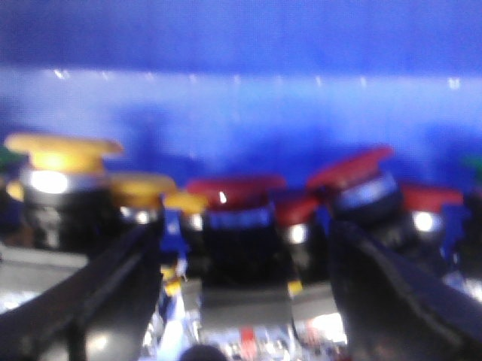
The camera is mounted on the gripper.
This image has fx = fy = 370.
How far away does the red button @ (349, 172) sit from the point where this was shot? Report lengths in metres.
About 0.142 m.

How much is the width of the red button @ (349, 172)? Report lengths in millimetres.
My estimate is 10 mm.

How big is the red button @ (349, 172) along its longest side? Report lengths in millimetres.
I'd say 35 mm.

